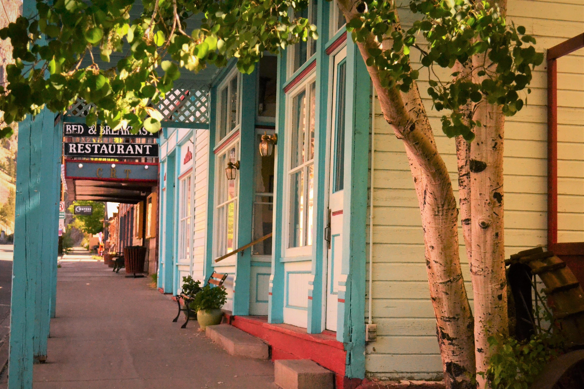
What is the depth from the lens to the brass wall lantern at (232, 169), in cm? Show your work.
Edges: (238, 160), (229, 179)
Physical size across the view ~ 29.4 cm
Apparent size = sqrt((238 - 229)**2 + (179 - 160)**2) = 21 px
Focal length ~ 660 px
Distance = focal length * physical size / apparent size = 660 * 29.4 / 21 = 924.0 cm
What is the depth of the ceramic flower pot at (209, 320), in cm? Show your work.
Edges: (197, 318), (221, 318)
Physical size across the view ~ 34.6 cm
Apparent size = 221 - 197 = 24 px
Distance = focal length * physical size / apparent size = 660 * 34.6 / 24 = 951.5 cm
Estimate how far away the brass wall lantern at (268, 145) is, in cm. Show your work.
Edges: (274, 133), (268, 156)
Physical size across the view ~ 26.9 cm
Apparent size = sqrt((274 - 268)**2 + (156 - 133)**2) = 24 px
Distance = focal length * physical size / apparent size = 660 * 26.9 / 24 = 739.8 cm
